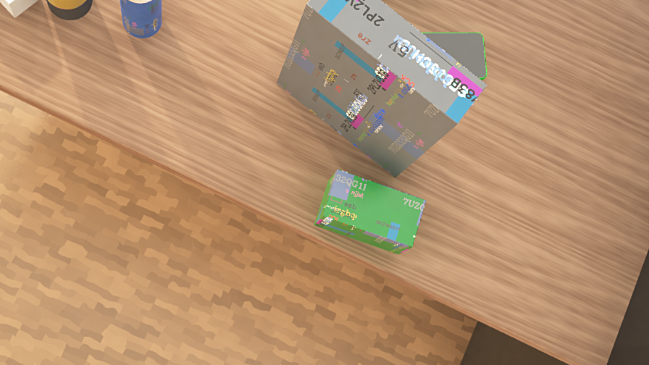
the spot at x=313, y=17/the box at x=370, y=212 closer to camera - The spot at x=313, y=17
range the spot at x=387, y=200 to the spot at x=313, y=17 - 0.3 metres
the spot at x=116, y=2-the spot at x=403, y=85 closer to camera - The spot at x=403, y=85
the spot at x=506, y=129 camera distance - 1.3 metres
